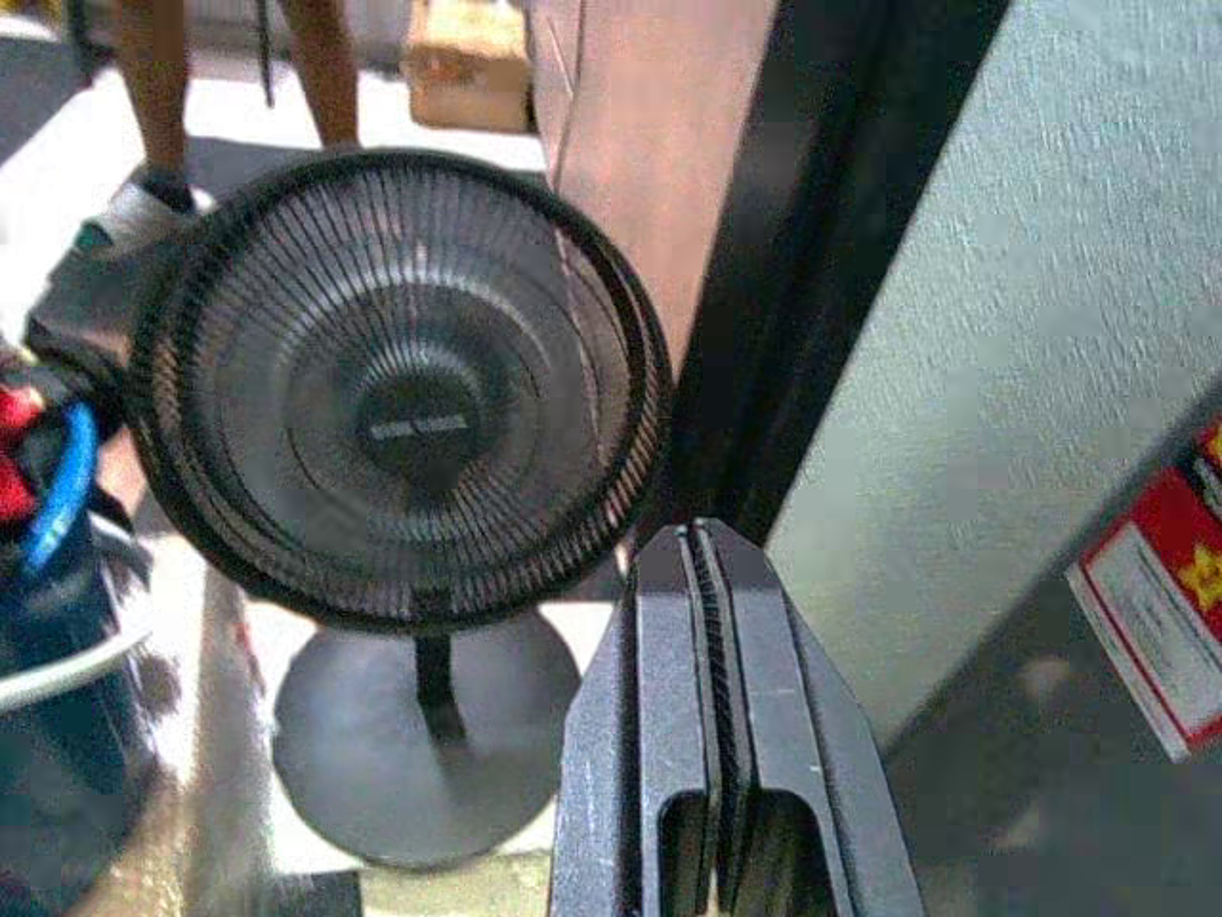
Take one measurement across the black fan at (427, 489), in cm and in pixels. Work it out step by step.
True size ≈ 30.9 cm
Endpoints: (232, 577), (668, 383)
Apparent size = √((668 - 232)² + (577 - 383)²) = 477 px
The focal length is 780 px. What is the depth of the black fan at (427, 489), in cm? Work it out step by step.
Distance = focal length · true size / apparent size = 780 · 30.9 / 477 = 50.5 cm
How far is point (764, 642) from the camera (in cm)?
8.1
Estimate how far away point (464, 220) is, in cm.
46.0
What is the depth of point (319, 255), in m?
0.454
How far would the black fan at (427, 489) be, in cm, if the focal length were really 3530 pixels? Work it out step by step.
Distance = focal length · true size / apparent size = 3530 · 30.9 / 477 = 228.7 cm
